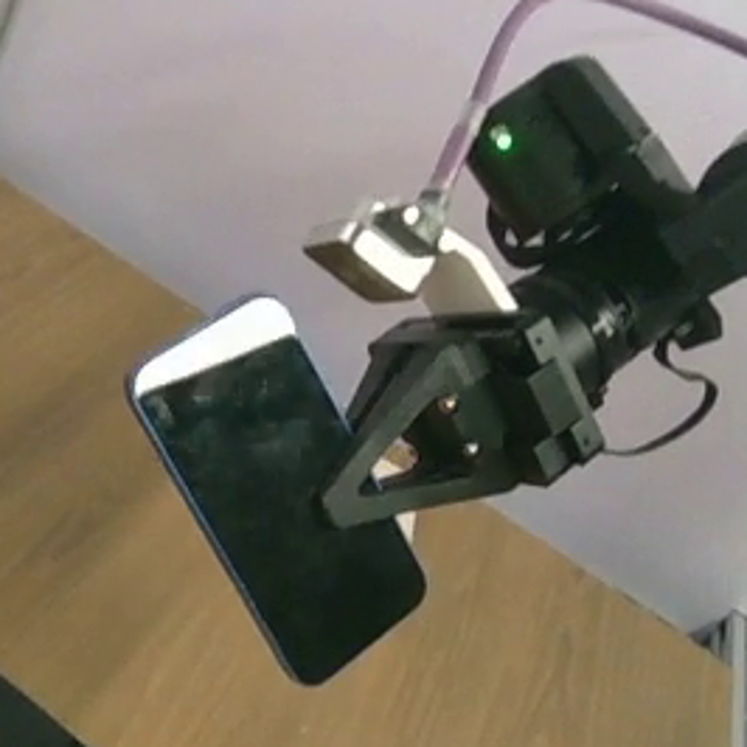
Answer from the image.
What size is the phone at (242, 422) along its longest edge? 14.3 cm.
Planning a pinch grasp on the phone at (242, 422): how wide is it? 6.1 cm.
What's the depth to the phone at (242, 422)? 41.3 cm.
